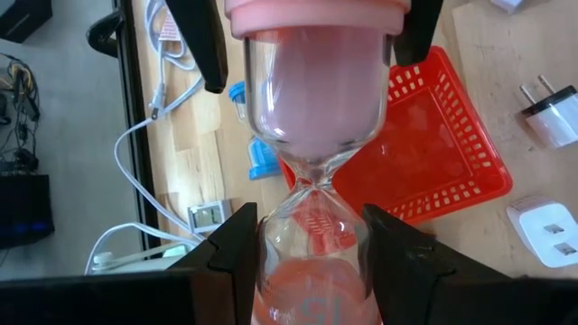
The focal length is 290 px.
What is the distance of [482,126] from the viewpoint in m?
0.19

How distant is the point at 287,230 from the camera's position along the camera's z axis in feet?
0.24

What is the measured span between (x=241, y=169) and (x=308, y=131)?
289 millimetres

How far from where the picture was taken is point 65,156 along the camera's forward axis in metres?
2.16

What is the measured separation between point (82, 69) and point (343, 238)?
2554 millimetres

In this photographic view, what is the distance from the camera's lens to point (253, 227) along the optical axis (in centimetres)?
8.5

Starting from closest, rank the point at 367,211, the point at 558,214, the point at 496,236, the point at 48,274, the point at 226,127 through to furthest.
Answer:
the point at 367,211 → the point at 558,214 → the point at 496,236 → the point at 226,127 → the point at 48,274

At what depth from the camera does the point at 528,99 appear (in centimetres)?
22.3

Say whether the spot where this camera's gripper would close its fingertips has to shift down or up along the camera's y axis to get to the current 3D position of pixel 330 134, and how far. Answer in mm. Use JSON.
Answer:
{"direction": "up", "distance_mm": 26}

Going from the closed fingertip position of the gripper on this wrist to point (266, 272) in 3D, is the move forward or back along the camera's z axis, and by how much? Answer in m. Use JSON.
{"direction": "back", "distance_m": 0.034}

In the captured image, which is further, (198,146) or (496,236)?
(198,146)

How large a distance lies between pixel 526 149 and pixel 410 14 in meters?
0.22

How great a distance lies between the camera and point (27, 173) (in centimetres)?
222.9

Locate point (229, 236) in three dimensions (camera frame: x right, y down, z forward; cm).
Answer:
(-1.6, 1.9, 7.7)

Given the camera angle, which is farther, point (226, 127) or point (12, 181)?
point (12, 181)

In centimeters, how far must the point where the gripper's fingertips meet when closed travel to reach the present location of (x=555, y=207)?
17.7

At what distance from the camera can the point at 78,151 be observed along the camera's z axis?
6.836ft

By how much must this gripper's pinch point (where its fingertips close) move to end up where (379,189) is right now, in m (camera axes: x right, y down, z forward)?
(0.073, 0.004, 0.166)

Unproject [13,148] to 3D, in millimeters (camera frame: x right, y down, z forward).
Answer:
(-2344, -141, 2445)

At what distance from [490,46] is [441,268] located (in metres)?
0.25

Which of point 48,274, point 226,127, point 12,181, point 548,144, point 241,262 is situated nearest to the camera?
point 241,262

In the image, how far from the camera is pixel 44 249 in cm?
232.3

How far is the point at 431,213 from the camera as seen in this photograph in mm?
209

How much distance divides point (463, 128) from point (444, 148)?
3.6 centimetres

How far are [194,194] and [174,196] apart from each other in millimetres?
38

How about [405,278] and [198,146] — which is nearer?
[405,278]

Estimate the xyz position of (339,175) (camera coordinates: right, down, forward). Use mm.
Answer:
(47, 10, 292)
